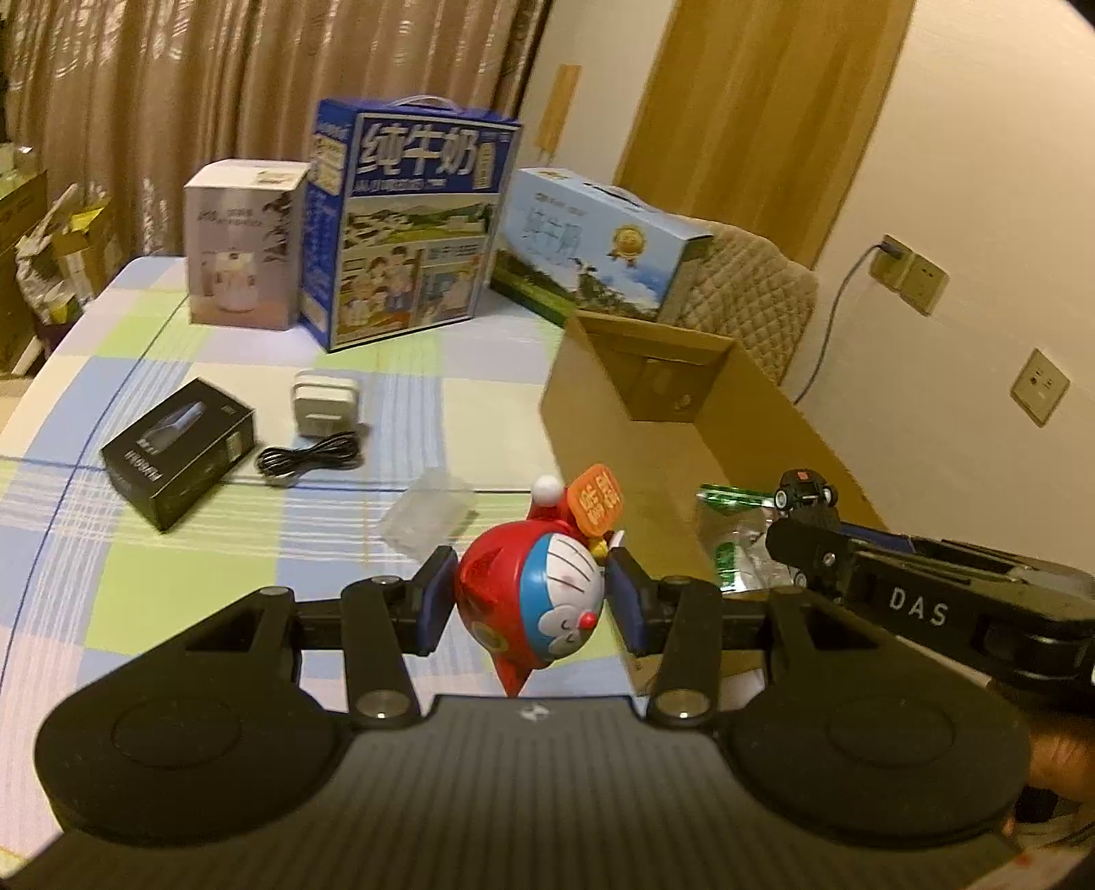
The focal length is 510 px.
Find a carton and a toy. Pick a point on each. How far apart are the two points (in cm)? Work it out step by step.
Carton: pixel (404, 183), depth ≈ 48.2 cm
Toy: pixel (530, 585), depth ≈ 12.9 cm
Difference in the image plane ≈ 33.2 cm
Depth difference = 48.2 - 12.9 = 35.3 cm
Total distance = √(difference in the image plane² + depth difference²) = √(33.2² + 35.3²) = 48.5 cm
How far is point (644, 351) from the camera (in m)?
0.54
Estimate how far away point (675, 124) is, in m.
0.70
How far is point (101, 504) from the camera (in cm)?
31.4
